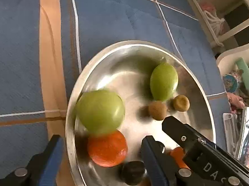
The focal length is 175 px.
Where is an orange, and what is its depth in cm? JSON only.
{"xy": [107, 152], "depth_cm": 14.6}
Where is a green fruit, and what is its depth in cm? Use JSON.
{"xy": [100, 111], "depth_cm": 13.3}
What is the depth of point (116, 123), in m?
0.138
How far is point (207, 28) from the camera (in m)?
0.450
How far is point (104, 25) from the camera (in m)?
0.221
